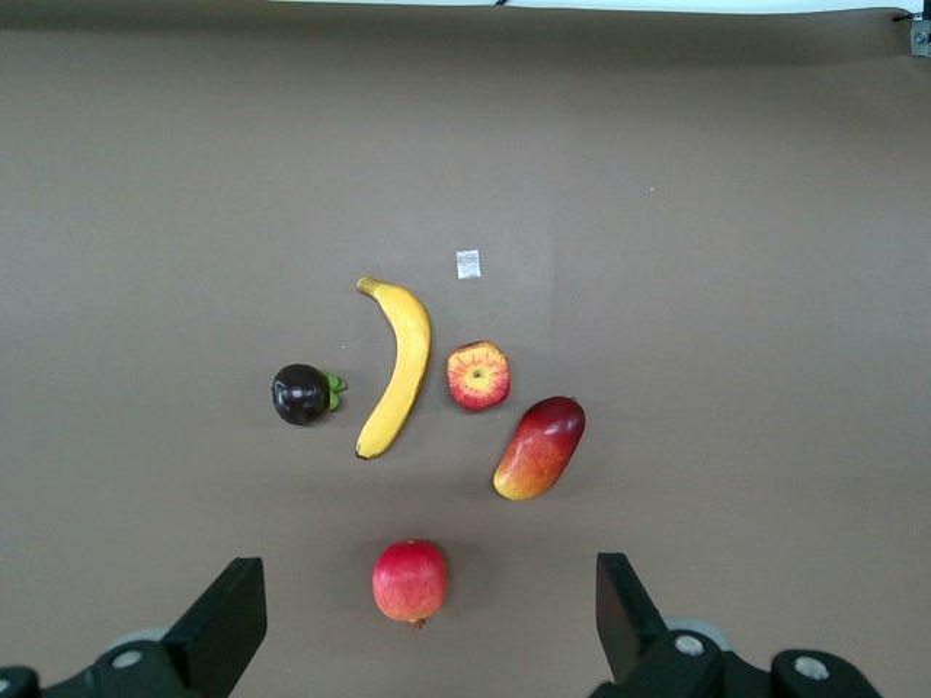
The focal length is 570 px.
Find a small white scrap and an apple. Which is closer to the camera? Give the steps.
Small white scrap: at (467, 261), depth ≈ 60.9 cm
Apple: at (476, 367), depth ≈ 55.3 cm
Comparison: 55.3 < 60.9
Closer to the camera: apple
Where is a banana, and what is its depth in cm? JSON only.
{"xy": [402, 309], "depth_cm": 58.3}
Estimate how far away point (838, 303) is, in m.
0.612
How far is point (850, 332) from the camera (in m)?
0.612
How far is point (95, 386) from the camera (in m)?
0.607
